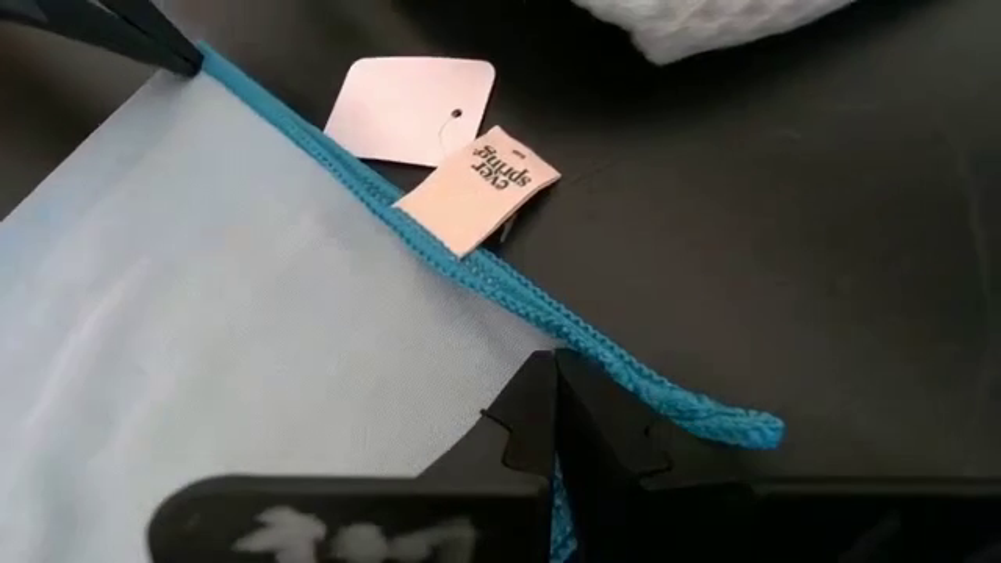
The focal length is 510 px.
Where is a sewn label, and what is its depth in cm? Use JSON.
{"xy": [488, 179], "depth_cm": 12.8}
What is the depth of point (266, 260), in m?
0.139
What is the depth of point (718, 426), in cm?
9.9
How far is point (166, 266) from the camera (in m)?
0.145
